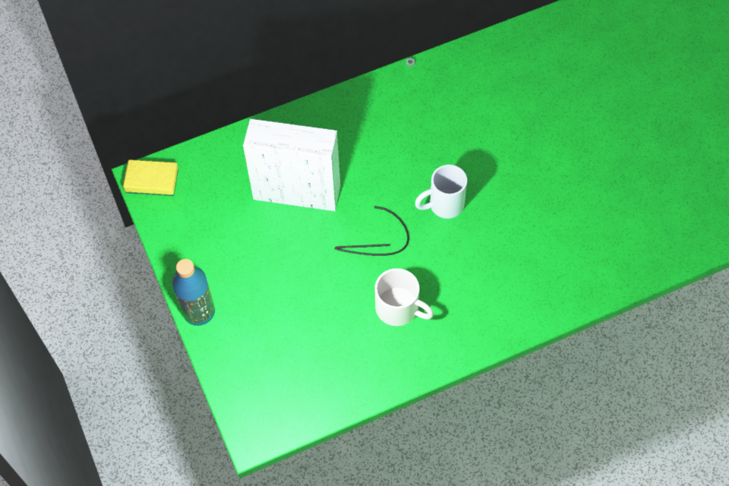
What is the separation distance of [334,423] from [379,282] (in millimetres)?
270

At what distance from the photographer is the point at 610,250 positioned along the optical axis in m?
2.41

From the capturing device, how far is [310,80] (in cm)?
317.4

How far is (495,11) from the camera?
128.73 inches

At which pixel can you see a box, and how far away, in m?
(293,164), 2.325 m

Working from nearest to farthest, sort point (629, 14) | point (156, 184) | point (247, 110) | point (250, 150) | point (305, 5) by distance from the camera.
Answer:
point (250, 150)
point (156, 184)
point (629, 14)
point (305, 5)
point (247, 110)

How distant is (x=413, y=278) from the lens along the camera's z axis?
7.545 feet

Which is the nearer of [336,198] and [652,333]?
[336,198]

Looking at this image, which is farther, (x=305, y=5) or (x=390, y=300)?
(x=305, y=5)

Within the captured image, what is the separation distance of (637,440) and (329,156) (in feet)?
4.13

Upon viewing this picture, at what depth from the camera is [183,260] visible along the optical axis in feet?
7.23

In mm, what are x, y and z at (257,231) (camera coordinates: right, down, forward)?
(-209, -21, 2437)

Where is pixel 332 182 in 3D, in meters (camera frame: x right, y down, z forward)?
(-0.059, -0.114, 2.359)

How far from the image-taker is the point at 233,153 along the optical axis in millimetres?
2523

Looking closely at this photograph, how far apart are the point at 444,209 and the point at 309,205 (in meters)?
0.27

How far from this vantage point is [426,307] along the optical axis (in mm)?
2282

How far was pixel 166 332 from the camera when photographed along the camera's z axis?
323.2 cm

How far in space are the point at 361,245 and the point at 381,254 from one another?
0.145 feet
